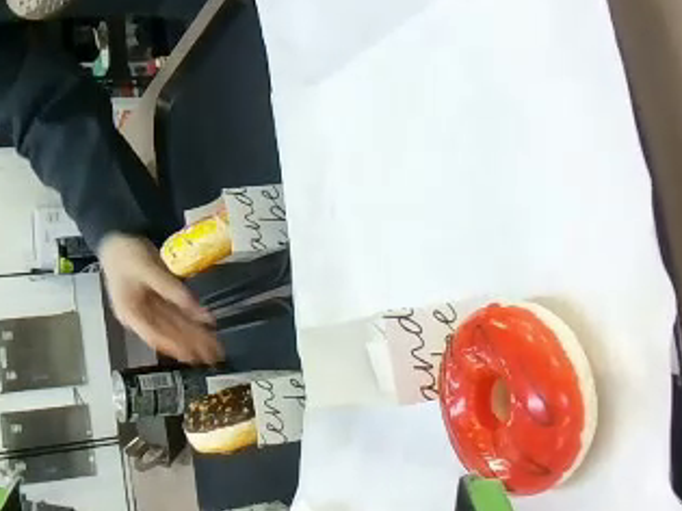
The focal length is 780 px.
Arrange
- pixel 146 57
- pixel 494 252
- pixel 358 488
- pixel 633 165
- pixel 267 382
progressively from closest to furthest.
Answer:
1. pixel 633 165
2. pixel 494 252
3. pixel 358 488
4. pixel 267 382
5. pixel 146 57

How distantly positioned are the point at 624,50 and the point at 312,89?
0.823 feet

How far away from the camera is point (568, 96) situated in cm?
34.3

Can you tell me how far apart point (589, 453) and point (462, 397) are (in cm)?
6.9

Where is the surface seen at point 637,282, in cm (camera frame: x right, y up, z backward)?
(12.5, -1.1, -31.5)

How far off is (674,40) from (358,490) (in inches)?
12.91

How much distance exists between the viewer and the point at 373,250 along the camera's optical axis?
0.484 meters

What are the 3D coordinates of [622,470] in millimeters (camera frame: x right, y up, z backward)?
(127, -93, -325)

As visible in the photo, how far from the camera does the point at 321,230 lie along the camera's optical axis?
0.517 m

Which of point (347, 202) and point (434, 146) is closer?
point (434, 146)

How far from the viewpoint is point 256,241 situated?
0.608 metres

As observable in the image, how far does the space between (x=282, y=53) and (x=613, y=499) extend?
0.374m

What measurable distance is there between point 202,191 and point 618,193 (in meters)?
0.558

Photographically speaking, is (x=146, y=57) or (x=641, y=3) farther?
(x=146, y=57)

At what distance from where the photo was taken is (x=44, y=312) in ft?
12.903

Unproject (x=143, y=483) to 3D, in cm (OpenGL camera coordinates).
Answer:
(-29.2, -34.7, -112.5)

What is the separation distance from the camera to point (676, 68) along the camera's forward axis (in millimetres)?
304

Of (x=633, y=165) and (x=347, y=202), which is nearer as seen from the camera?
(x=633, y=165)

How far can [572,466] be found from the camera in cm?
32.7

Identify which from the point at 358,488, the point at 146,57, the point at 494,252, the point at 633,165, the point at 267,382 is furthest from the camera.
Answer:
the point at 146,57

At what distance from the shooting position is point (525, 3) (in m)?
0.362

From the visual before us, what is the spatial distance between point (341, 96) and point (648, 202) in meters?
0.266

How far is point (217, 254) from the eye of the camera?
0.614m
